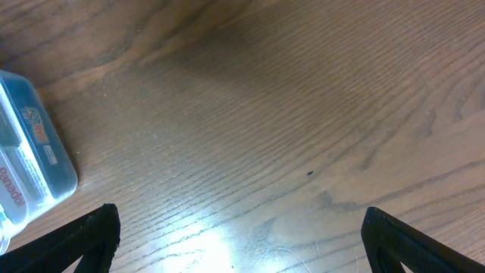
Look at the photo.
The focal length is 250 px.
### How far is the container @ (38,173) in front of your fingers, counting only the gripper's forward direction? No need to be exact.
8 centimetres

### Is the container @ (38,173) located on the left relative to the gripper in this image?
yes

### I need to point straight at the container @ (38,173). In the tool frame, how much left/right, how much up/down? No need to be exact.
left 15 centimetres, then down 3 centimetres

